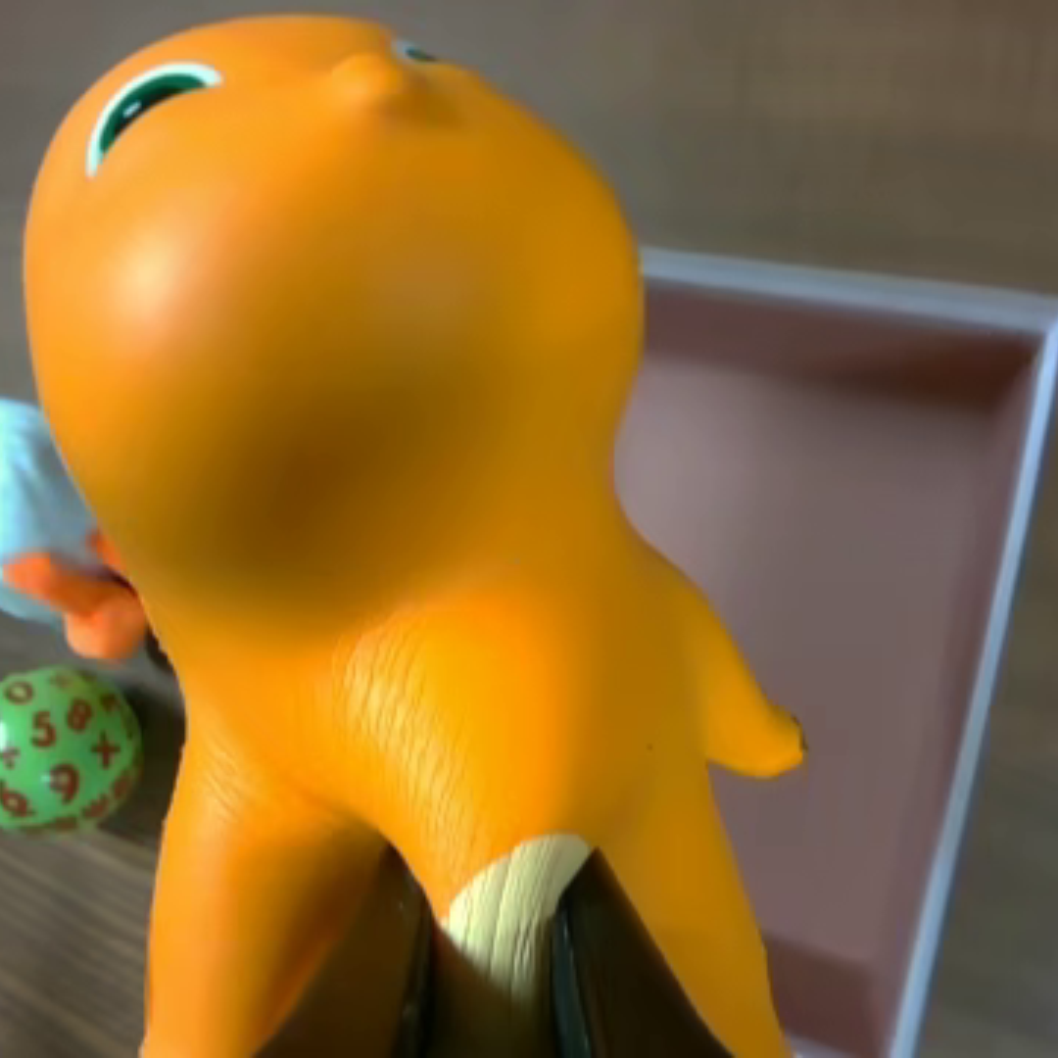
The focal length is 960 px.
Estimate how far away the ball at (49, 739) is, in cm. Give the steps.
Actual size ≈ 6.0 cm
Opposite edges: (49, 668), (49, 833)
Size in pixels = 833 - 668 = 165 px
Distance from the camera = focal length × actual size / size in pixels = 960 × 6.0 / 165 = 34.9 cm
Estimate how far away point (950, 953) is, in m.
0.300
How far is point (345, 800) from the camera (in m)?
0.090
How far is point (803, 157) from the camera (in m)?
0.346
